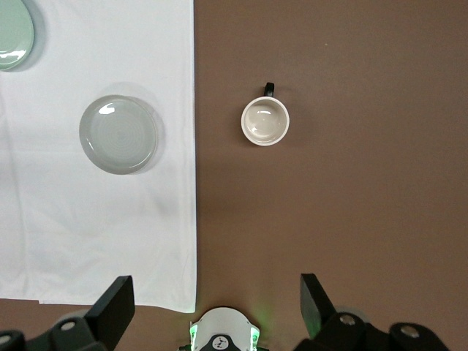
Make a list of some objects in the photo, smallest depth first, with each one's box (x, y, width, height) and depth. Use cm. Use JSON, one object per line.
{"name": "white mug", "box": [241, 83, 49, 63], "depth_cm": 63.8}
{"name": "gray plate", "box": [80, 95, 77, 80], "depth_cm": 66.2}
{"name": "white cloth", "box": [0, 0, 197, 312], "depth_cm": 72.4}

